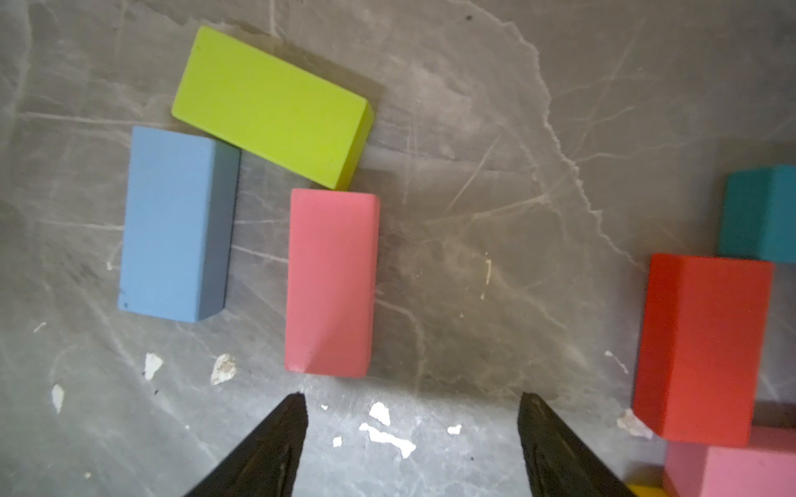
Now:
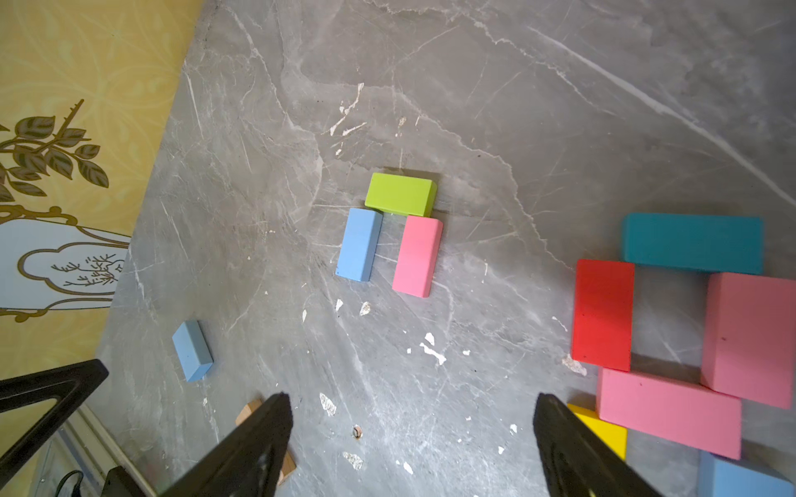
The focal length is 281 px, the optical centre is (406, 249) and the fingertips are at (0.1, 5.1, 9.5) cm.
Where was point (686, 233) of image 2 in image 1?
out of view
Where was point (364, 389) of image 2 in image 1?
out of view
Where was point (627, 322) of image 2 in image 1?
[752, 371]
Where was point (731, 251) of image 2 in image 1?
out of view
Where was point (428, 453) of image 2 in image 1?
out of view
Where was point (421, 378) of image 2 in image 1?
[368, 487]
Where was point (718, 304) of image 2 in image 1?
out of view
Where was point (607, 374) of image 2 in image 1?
[715, 454]
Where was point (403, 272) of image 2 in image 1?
[301, 307]
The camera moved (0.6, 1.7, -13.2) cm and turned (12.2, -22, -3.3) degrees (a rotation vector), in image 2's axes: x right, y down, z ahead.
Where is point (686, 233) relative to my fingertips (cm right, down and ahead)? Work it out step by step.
In image 1: out of view, so can't triangulate
Depth by eye ≈ 16.1 cm
Right of the camera = (x - centre x) * depth / focal length = (686 - 406) * 16.1 / 281 = 16.0 cm
Down from the camera = (y - centre y) * depth / focal length = (233 - 249) * 16.1 / 281 = -0.9 cm
From the fingertips = (right, down, depth) - fingertips = (16.0, -0.9, 16.1) - (0.1, 5.1, 9.5) = (15.9, -6.0, 6.6) cm
Between the fingers? no
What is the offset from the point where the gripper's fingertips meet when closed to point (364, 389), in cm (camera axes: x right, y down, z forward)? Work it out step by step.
In image 1: out of view, so can't triangulate
Depth by eye ≈ 24.1 cm
Right of the camera ≈ -3.6 cm
Down from the camera ≈ 11.2 cm
From the fingertips = (right, down, depth) - fingertips = (-3.6, 11.2, 24.1) - (0.1, 5.1, 9.5) = (-3.7, 6.1, 14.6) cm
Between the fingers? no
